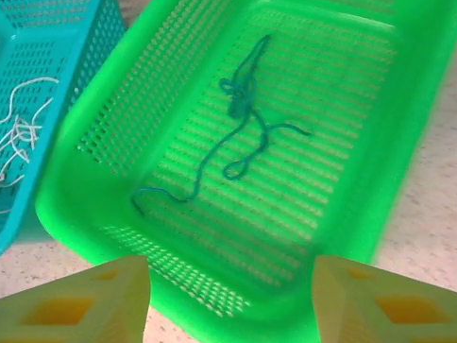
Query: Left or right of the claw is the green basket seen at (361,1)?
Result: Right.
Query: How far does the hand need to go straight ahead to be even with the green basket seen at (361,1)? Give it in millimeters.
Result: Approx. 347 millimeters.
